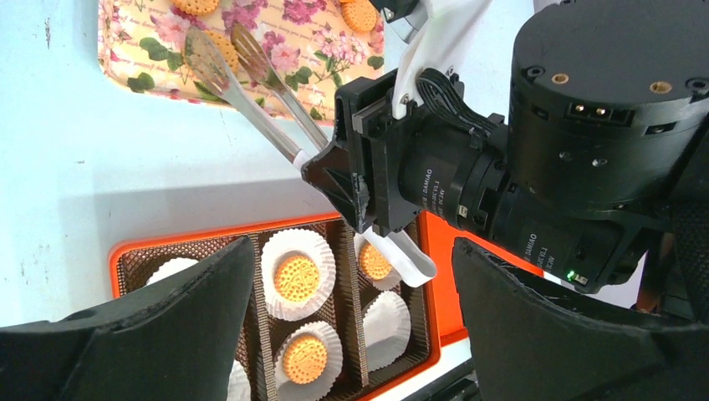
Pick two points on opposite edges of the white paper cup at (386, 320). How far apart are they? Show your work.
Real size ~ 8.8 cm
Edges: (384, 292), (390, 363)
Size in pixels = sqrt((390 - 384)**2 + (363 - 292)**2) = 71 px
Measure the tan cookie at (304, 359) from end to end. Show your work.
Real size ~ 4.9 cm
Edges: (291, 380), (319, 339)
Size in pixels = sqrt((319 - 291)**2 + (380 - 339)**2) = 50 px
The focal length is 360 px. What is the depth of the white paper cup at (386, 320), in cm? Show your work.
Depth = focal length * real size / size in pixels = 360 * 8.8 / 71 = 44.6 cm
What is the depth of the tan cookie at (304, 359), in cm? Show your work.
Depth = focal length * real size / size in pixels = 360 * 4.9 / 50 = 35.3 cm
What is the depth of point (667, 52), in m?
0.094
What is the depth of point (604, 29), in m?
0.102
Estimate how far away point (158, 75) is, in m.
0.316
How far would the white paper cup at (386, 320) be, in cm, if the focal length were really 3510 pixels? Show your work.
Depth = focal length * real size / size in pixels = 3510 * 8.8 / 71 = 435.0 cm
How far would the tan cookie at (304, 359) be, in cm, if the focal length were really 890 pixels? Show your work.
Depth = focal length * real size / size in pixels = 890 * 4.9 / 50 = 87.2 cm
